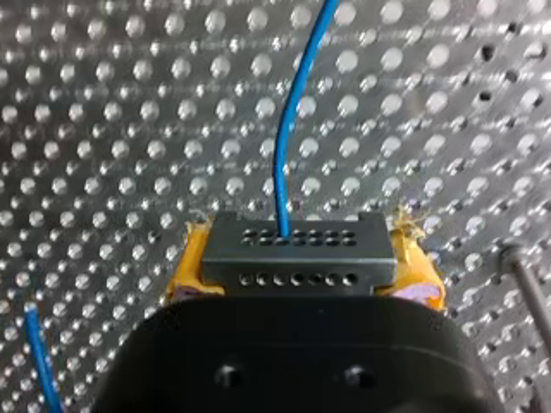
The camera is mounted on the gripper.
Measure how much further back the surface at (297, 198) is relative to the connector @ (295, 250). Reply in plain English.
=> The difference in camera distance, the surface at (297, 198) minus the connector @ (295, 250), is 14.5cm.
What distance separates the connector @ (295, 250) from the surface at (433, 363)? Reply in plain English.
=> The distance of the connector @ (295, 250) from the surface at (433, 363) is about 5.2cm.
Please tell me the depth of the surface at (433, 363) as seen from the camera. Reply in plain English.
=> The distance from the camera to the surface at (433, 363) is 7.3cm.
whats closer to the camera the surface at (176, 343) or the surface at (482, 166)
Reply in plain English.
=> In the comparison between the surface at (176, 343) and the surface at (482, 166), the closer to the camera is the surface at (176, 343).
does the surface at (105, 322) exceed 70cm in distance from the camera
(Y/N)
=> N
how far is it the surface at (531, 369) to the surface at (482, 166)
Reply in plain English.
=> The surface at (531, 369) and the surface at (482, 166) are 11.5cm apart.
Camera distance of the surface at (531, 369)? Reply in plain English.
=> The surface at (531, 369) appears at a camera distance of 26.8cm.
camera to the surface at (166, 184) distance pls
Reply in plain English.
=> From the lens, the surface at (166, 184) is about 27.8cm away.
